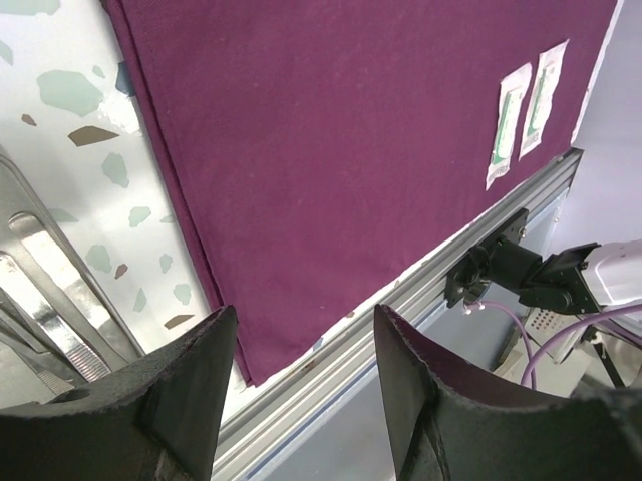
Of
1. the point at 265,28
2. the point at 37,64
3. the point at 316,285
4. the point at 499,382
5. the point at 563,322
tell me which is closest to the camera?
the point at 499,382

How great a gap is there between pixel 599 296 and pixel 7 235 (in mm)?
522

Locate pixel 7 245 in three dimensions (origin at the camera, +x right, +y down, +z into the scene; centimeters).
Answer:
(-13.1, 0.0, 15.9)

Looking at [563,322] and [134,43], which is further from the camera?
[563,322]

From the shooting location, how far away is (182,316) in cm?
23.9

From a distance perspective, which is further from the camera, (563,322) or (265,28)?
(563,322)

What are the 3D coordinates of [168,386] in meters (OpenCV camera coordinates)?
(-0.033, 0.029, 0.080)

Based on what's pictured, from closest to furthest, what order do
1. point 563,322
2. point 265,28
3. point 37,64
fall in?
point 37,64, point 265,28, point 563,322

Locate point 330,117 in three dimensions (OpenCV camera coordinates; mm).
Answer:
(2, -80, 247)

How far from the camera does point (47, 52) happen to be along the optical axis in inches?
5.57

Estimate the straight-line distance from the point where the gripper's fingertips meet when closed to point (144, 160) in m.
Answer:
0.106

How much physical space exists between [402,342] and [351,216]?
0.210 meters

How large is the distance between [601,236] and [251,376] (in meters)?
0.730

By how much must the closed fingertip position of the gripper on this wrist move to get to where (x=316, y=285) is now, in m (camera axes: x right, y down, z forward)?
(-0.001, 0.008, 0.164)

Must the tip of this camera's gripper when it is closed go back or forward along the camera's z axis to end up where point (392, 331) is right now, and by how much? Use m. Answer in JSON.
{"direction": "back", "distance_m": 0.035}

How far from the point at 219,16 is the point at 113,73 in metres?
0.052

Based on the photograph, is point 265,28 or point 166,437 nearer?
point 166,437

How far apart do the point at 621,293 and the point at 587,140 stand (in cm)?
36.1

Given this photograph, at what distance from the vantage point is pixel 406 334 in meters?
0.109

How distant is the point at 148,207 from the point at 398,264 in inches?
10.18

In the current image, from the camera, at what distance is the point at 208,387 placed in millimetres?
108

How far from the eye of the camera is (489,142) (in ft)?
1.363

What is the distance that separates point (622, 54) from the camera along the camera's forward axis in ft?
1.856

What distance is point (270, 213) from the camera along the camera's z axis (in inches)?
9.69

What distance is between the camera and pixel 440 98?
1.050 ft

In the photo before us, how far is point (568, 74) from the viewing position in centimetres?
48.9

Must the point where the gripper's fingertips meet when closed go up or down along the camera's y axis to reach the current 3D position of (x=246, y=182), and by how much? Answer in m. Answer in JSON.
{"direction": "up", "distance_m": 0.059}
